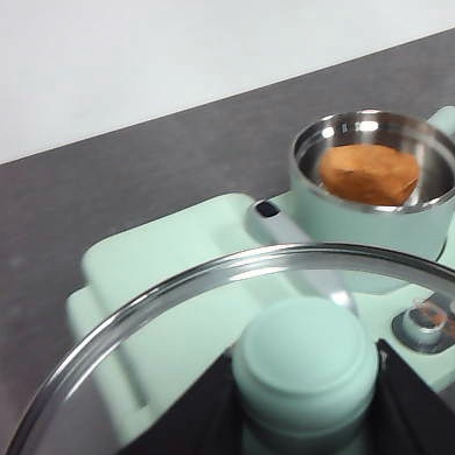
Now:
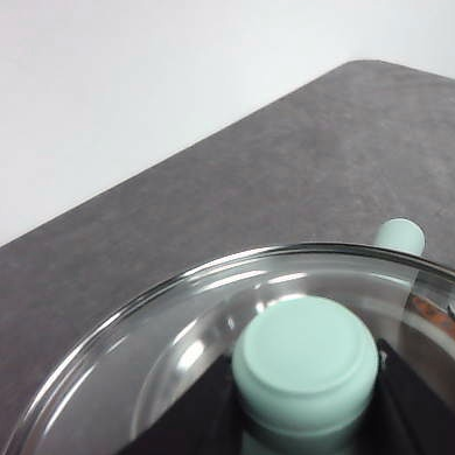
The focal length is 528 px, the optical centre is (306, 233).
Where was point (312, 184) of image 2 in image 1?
[414, 102]
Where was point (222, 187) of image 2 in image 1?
[351, 93]
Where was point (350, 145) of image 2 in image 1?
[452, 82]
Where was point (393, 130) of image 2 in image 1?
out of view
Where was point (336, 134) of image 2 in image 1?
[444, 73]
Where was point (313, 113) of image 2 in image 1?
[431, 56]
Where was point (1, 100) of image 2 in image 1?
[230, 7]
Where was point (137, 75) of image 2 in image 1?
[311, 5]
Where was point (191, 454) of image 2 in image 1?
on the gripper
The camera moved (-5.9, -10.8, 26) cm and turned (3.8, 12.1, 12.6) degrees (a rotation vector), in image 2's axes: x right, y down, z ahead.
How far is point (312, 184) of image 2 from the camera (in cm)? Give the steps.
Same point in image 1: (414, 102)
Lens distortion: small
With the camera's turn undone = (414, 102) rotated by (-3.8, -12.1, -12.6) degrees = (275, 132)
Parallax in y = 132 - 184 = -52 px
Pixels from centre = 132 - 233 = -101 px
Depth = (focal length * move down - pixels from centre * move ahead) / parallax = (528 * (-10.8) - (-101) * 26) / (-52) = (-5702.4 - (-2626)) / (-52) = -3076.4 / (-52) = 59.2 cm
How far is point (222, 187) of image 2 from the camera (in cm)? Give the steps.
Same point in image 1: (351, 93)
Lens distortion: small
With the camera's turn undone = (351, 93) rotated by (-3.8, -12.1, -12.6) degrees = (212, 134)
Parallax in y = 134 - 187 = -53 px
Pixels from centre = 134 - 233 = -99 px
Depth = (focal length * move down - pixels from centre * move ahead) / parallax = (528 * (-10.8) - (-99) * 26) / (-53) = (-5702.4 - (-2574)) / (-53) = -3128.4 / (-53) = 59.0 cm
